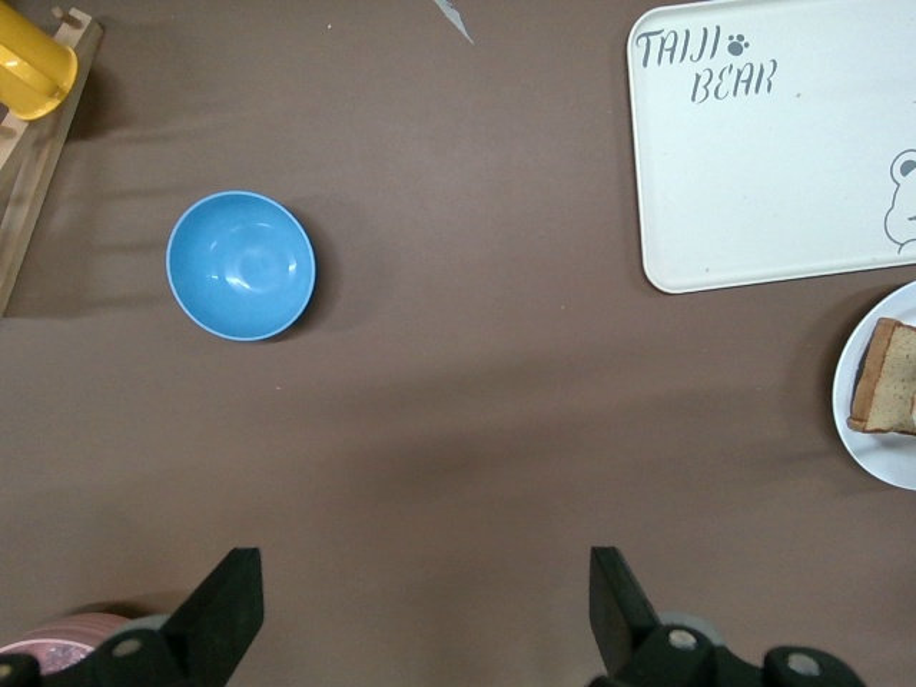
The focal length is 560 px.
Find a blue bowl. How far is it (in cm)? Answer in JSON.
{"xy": [241, 266], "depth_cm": 53.6}
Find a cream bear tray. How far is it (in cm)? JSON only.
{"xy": [773, 159], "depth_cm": 53.5}
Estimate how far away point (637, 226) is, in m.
0.546
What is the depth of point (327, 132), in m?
0.530
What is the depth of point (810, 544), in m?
0.601
